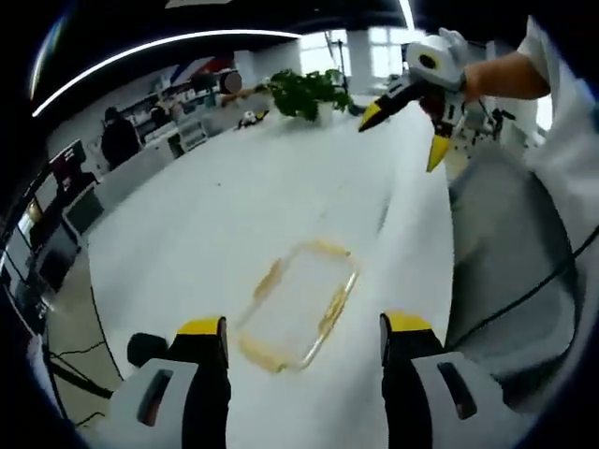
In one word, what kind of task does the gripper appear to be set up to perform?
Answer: Grasping
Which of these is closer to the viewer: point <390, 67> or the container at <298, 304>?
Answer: the container at <298, 304>
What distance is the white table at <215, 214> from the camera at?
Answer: 429 mm
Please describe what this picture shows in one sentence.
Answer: A wide-angle view from a gripper with yellow-tipped fingers shows a clear rectangular container on a white table, with a green plant and another gripper in a room beyond.
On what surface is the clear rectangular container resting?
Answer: On the white table
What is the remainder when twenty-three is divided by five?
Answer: The remainder is three
